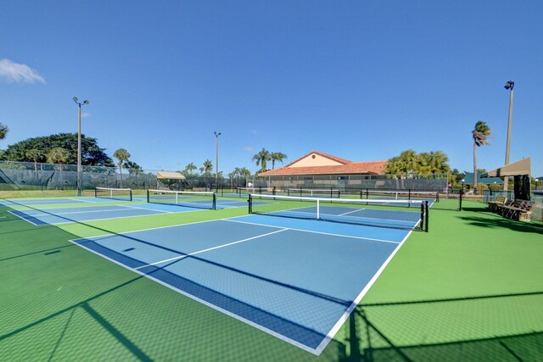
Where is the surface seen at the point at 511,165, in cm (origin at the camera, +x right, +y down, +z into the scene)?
(1212, -77, 1273)

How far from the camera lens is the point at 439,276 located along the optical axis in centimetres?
467

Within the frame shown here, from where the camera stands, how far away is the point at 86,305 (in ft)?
11.5

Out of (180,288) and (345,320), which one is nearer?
(345,320)

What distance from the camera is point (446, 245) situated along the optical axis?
7.01m

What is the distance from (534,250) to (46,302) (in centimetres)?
1039

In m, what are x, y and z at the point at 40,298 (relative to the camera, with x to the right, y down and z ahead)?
(-3.41, 1.74, 3.71)

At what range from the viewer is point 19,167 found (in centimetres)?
2750

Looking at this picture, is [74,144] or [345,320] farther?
[74,144]

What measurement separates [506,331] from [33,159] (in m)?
77.4

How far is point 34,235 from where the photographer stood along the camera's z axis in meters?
7.92

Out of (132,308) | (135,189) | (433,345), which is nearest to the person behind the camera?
(433,345)

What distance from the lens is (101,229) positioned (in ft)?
29.1

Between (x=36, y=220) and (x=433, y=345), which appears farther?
(x=36, y=220)

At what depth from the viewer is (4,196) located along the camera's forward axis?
24.8 meters

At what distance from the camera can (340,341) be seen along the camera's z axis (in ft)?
9.04

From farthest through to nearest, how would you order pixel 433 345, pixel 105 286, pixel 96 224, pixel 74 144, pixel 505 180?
pixel 74 144
pixel 505 180
pixel 96 224
pixel 105 286
pixel 433 345

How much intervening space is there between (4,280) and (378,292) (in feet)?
20.9

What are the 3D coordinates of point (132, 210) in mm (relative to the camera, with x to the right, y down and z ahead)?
(-7944, 1701, 14422)

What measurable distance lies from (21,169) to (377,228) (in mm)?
35379

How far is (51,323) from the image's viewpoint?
10.1ft

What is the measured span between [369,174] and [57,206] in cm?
3781

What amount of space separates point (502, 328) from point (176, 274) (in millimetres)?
4838
